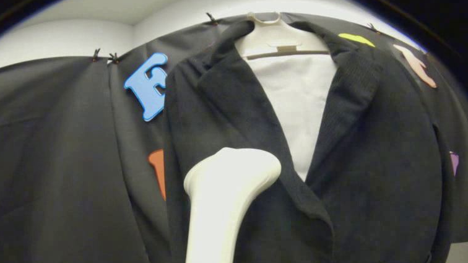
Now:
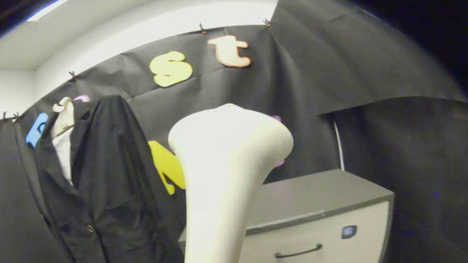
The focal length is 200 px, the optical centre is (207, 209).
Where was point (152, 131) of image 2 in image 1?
hidden
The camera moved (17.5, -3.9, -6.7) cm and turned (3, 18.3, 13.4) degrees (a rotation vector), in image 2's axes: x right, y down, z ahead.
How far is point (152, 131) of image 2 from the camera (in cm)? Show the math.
In image 1: hidden, so can't triangulate
Depth: about 64.3 cm
